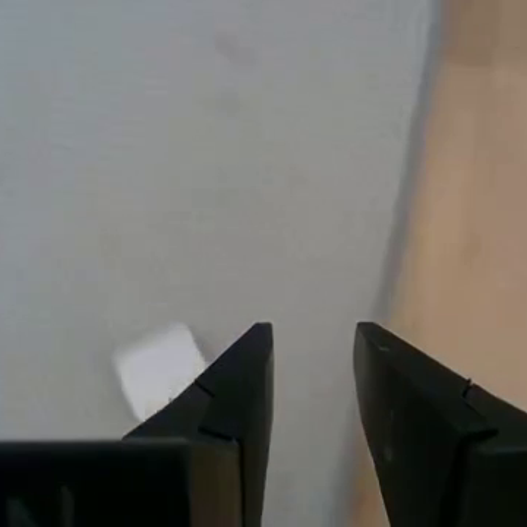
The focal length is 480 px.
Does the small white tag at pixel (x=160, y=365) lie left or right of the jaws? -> left
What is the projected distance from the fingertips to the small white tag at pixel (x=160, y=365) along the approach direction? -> Something like 8.5 cm.
